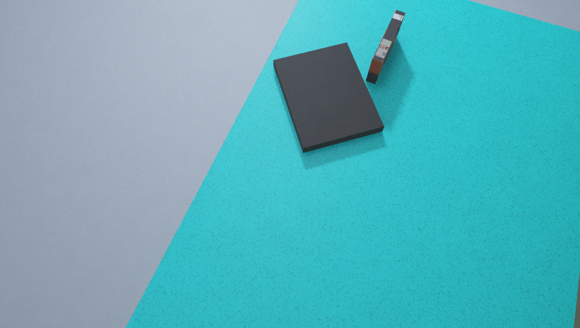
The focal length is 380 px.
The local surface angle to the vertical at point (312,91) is 90°.
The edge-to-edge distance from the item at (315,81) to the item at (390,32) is 12 mm.
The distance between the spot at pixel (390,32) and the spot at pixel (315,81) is 184 mm.
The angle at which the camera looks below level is 67°.
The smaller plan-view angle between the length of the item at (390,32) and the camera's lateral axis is 65°.
